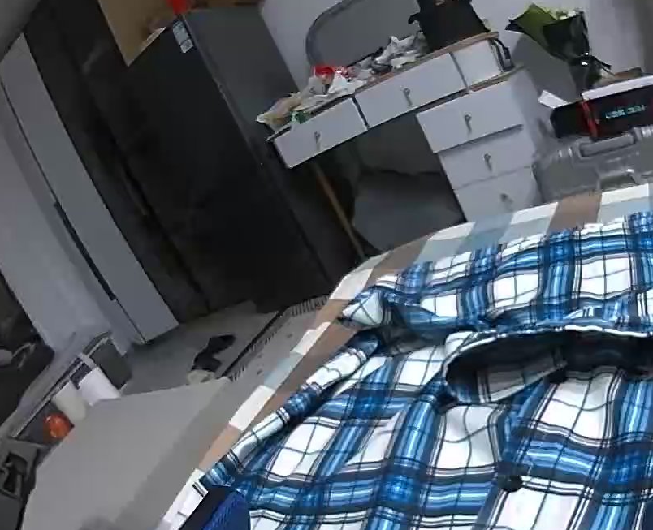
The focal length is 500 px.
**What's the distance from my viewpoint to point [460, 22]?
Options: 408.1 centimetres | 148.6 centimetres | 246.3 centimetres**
148.6 centimetres

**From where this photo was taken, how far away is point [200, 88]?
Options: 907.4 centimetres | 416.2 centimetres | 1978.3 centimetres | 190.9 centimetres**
190.9 centimetres

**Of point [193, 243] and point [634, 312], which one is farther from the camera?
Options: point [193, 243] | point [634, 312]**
point [193, 243]

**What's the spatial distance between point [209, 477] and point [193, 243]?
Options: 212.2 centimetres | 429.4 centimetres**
212.2 centimetres

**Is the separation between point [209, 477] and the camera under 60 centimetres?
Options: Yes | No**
Yes

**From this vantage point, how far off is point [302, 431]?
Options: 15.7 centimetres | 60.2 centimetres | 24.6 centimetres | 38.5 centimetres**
38.5 centimetres

